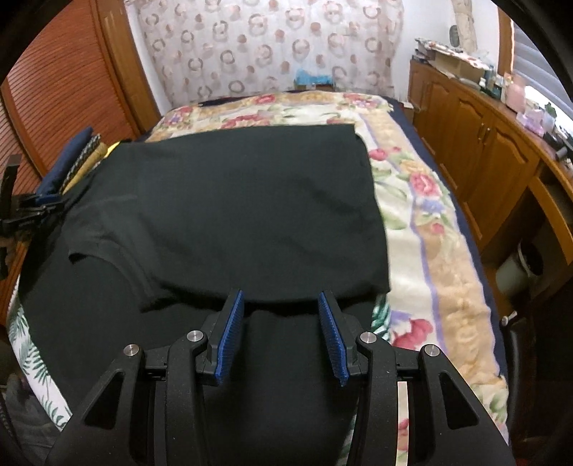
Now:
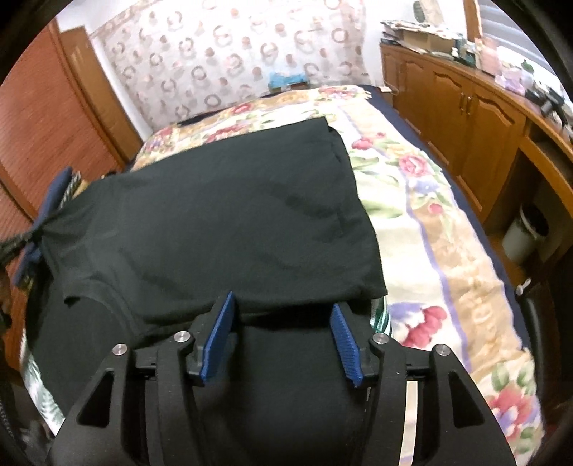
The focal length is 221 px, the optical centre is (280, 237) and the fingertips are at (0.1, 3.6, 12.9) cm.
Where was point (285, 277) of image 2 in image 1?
[304, 264]
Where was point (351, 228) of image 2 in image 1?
[369, 228]
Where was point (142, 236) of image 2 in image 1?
[162, 203]
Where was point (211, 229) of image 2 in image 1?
[234, 206]
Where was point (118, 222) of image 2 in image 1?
[138, 188]
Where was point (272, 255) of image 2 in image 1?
[294, 240]
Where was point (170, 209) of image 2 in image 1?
[193, 182]
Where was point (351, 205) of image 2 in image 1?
[370, 208]
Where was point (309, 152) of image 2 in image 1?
[334, 154]
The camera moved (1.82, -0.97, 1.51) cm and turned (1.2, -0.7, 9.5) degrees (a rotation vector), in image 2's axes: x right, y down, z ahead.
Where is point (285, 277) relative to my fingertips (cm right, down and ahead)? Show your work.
Same point in image 1: (304, 264)
Lens distortion: small
Without the rotation = (304, 264) rotated by (-1.2, 0.7, -9.5) degrees = (311, 264)
Parallax in x = 311 - 285 = 26 px
Pixels from centre = 311 - 280 = 31 px
Depth = (focal length · move right - pixels from centre · move ahead) / parallax = (221 · 1.82 - 31 · 1.51) / 26 = (402.22 - 46.81) / 26 = 355.41 / 26 = 13.7 cm
Right of the camera = (x - centre x) · depth / focal length = (285 - 280) · 13.7 / 221 = 0.3 cm
Down from the camera = (y - centre y) · depth / focal length = (277 - 237) · 13.7 / 221 = 2.5 cm
From the fingertips = (right, down, depth) - fingertips = (0.3, 2.5, 13.7) - (0.1, 3.6, 12.9) = (0.2, -1.1, 0.8) cm
Between the fingers? maybe
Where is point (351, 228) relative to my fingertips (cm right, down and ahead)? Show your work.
Same point in image 1: (369, 228)
Lens distortion: too large to triangulate
Estimated depth ≈ 13.6 cm
Right of the camera = (x - centre x) · depth / focal length = (351 - 280) · 13.6 / 221 = 4.4 cm
Down from the camera = (y - centre y) · depth / focal length = (228 - 237) · 13.6 / 221 = -0.6 cm
From the fingertips = (right, down, depth) - fingertips = (4.4, -0.6, 13.6) - (0.1, 3.6, 12.9) = (4.3, -4.2, 0.7) cm
Between the fingers? no
